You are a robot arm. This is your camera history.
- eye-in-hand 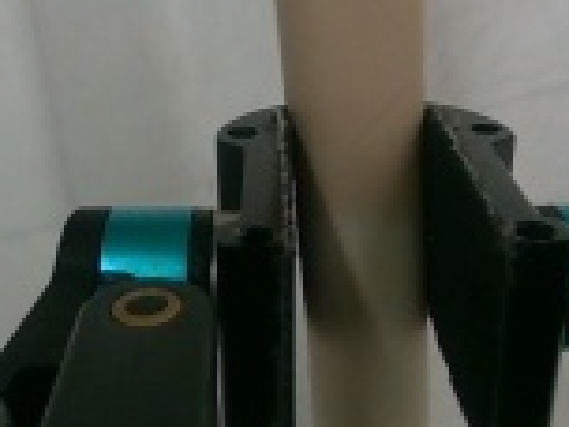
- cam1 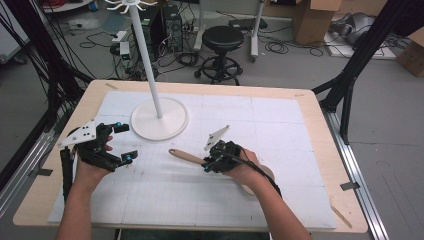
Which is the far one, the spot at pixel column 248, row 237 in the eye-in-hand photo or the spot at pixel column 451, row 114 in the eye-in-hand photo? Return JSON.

{"result": "spot at pixel column 451, row 114 in the eye-in-hand photo"}

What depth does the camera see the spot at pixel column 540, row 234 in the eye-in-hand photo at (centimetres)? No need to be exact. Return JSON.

{"result_cm": 8}

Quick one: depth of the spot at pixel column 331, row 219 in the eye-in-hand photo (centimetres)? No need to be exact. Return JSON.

{"result_cm": 10}

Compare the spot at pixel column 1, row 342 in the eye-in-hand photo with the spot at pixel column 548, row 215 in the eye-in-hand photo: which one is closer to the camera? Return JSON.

{"result": "spot at pixel column 548, row 215 in the eye-in-hand photo"}

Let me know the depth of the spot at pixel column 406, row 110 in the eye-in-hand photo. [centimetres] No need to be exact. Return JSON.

{"result_cm": 9}

